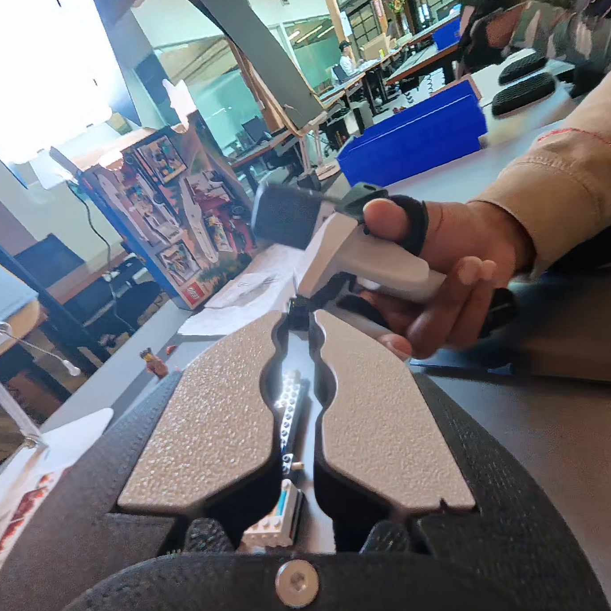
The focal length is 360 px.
### What is the distance between the camera and the long grey studded plate seen at (291, 409)?
About 11.2 inches

### distance from camera to the lego box seen at (173, 212)?
About 24.0 inches

### Does the minifigure seen at (153, 362) sit beyond the 30 inches mark from the camera?
Nope

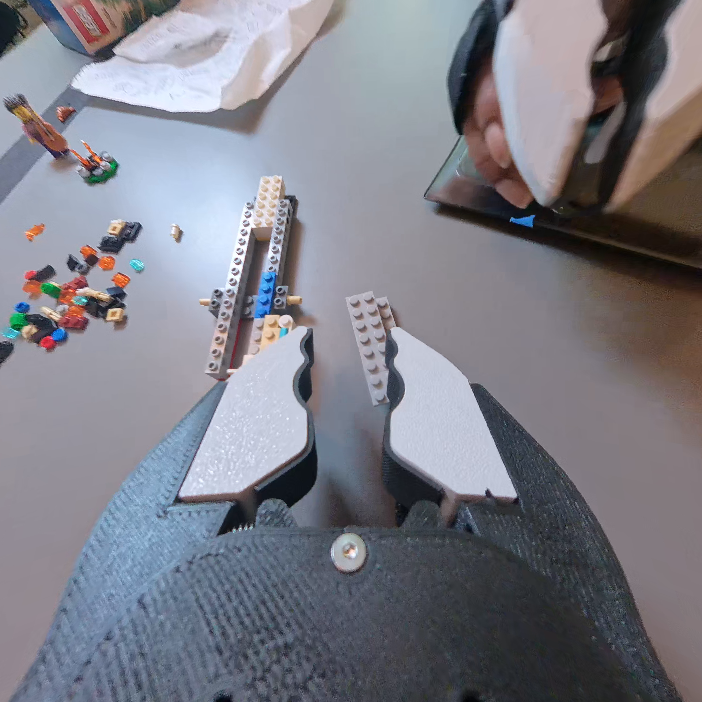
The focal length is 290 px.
### What is the distance between the camera and the small green-based build seen at (97, 167)?
About 10.2 inches

### distance from camera to pixel (74, 122)?
About 11.8 inches

### Does the grey studded plate seen at (368, 342) sit beyond the 9.3 inches mark from the camera?
Nope

